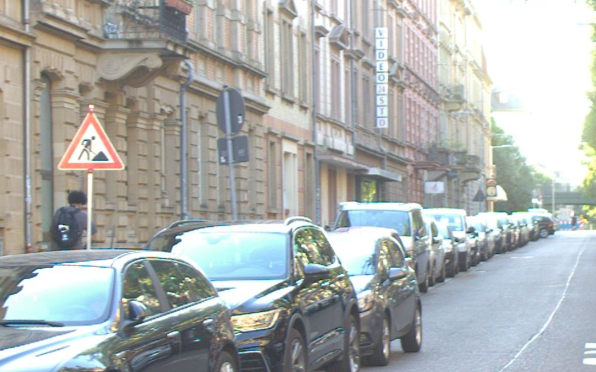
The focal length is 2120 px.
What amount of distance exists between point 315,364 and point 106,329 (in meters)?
4.85

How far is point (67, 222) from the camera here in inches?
1188

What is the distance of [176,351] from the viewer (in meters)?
14.7

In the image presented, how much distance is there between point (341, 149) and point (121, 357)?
186 feet

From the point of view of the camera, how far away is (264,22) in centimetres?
5581

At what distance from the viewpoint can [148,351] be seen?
13.9 m

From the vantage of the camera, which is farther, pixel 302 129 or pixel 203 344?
pixel 302 129

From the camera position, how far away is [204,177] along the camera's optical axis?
160 feet

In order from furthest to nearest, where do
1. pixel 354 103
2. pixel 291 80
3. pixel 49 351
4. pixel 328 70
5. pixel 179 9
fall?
pixel 354 103 → pixel 328 70 → pixel 291 80 → pixel 179 9 → pixel 49 351

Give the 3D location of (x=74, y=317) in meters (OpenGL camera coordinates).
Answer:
(-1.71, -1.00, -16.16)

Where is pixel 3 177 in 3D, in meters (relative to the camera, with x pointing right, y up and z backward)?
(-4.55, 0.13, -32.72)

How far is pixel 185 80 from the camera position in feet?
149

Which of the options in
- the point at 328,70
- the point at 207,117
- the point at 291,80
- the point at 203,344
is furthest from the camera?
the point at 328,70

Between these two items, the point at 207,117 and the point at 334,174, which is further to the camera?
the point at 334,174

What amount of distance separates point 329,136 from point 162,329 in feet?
179

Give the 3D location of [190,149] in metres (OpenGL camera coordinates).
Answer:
(-2.35, 0.78, -46.33)

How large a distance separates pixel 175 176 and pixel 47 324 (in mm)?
29144

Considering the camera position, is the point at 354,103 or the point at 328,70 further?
the point at 354,103

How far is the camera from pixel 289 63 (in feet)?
201

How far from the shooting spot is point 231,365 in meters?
15.7

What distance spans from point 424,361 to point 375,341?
11.0 ft

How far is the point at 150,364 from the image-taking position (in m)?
13.9

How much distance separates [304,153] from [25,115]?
30.6m
